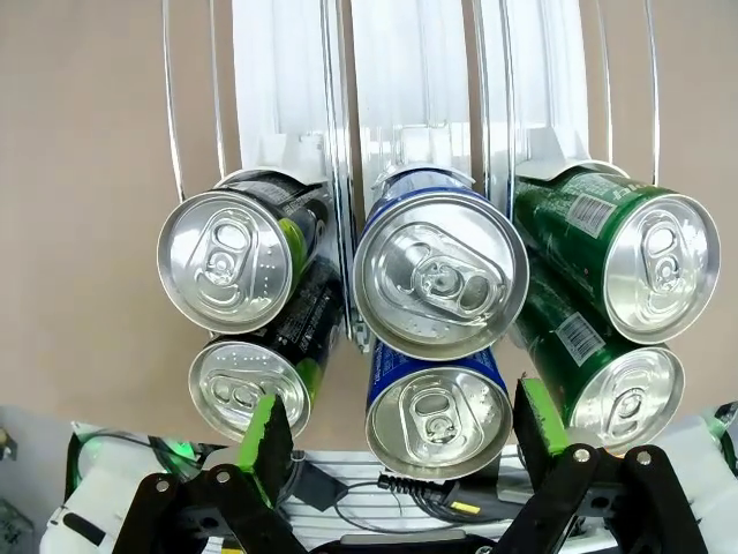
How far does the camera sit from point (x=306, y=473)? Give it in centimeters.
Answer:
about 52.2 cm
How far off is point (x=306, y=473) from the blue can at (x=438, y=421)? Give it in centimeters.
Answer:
about 45.6 cm
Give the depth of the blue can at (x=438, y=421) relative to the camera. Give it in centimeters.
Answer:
about 13.3 cm
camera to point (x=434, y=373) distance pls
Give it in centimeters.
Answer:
about 12.7 cm
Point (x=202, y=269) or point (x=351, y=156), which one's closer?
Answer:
point (x=202, y=269)
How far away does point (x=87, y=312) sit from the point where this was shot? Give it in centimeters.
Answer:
about 29.7 cm
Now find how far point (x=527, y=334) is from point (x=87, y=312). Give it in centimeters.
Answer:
about 33.2 cm
